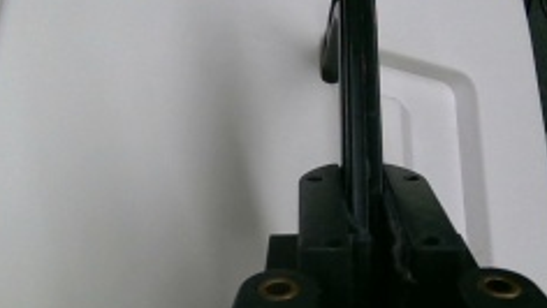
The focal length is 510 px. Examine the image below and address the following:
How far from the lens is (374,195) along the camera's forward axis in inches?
3.73

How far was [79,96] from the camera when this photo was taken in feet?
0.551

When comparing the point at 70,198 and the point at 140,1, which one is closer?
the point at 70,198

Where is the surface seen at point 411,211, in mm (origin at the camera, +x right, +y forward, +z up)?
(24, 84, -10)

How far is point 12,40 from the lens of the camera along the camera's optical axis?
0.165 meters

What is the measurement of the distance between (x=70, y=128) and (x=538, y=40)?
1600 mm

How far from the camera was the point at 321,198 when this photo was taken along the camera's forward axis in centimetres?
9.2

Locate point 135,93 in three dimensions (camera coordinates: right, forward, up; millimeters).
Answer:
(-46, 175, 20)

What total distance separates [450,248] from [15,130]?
0.417ft

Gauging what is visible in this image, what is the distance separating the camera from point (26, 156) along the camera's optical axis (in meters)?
0.148

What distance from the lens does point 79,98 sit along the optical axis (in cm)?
16.8

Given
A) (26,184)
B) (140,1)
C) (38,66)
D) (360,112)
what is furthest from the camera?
(140,1)

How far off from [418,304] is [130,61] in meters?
0.137

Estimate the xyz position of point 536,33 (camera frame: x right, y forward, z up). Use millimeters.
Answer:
(798, 1471, 366)

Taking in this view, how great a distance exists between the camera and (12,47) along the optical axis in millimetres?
164

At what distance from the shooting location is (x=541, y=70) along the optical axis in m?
1.434

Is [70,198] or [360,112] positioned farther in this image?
[70,198]

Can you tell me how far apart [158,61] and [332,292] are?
0.129 m

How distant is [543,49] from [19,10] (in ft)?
5.243

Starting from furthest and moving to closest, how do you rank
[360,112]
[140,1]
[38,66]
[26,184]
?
1. [140,1]
2. [38,66]
3. [26,184]
4. [360,112]

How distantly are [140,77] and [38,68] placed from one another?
1.21 inches

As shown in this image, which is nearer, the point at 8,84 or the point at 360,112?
the point at 360,112

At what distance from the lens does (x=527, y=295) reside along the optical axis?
0.212 ft
